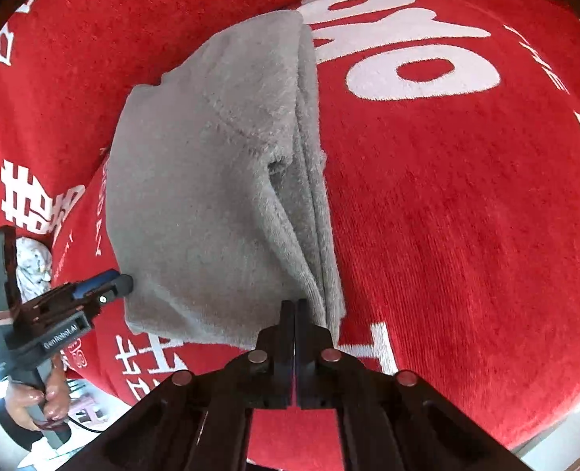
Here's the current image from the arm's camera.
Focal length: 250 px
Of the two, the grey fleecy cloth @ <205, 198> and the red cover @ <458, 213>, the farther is the grey fleecy cloth.
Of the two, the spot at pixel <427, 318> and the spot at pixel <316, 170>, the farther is the spot at pixel <316, 170>.
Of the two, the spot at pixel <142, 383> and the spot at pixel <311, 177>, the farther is the spot at pixel <142, 383>.
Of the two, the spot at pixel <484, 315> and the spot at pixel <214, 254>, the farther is the spot at pixel <214, 254>.
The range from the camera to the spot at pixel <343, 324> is 13.4cm.
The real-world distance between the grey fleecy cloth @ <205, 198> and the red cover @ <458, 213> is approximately 16.8cm.
